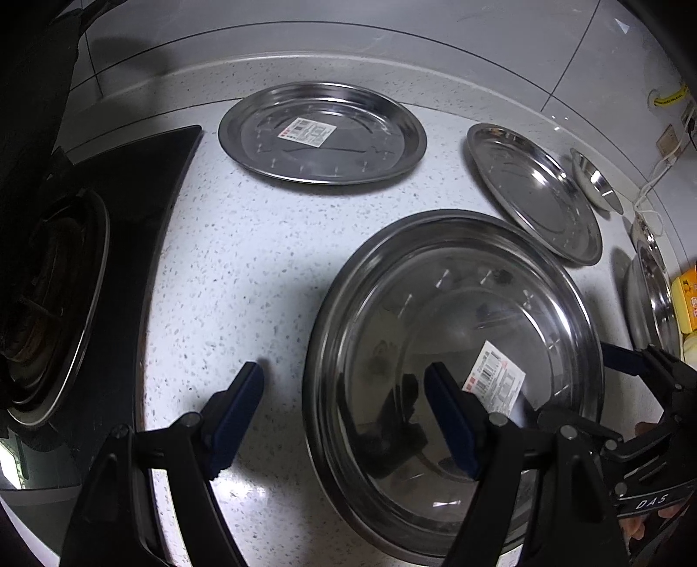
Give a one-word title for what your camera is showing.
Kitchen
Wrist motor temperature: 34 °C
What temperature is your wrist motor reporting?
My wrist motor is reporting 34 °C.
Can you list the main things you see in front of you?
I see several shiny metal plates and bowls, a speckled counter, a black stove, a tiled wall and black gripper fingers.
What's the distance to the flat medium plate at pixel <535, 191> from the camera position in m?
Approx. 0.223 meters
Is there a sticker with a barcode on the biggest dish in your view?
Yes, the biggest dish has a white barcode sticker on it.
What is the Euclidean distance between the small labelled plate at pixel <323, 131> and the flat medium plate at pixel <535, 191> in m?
Approx. 0.231 meters
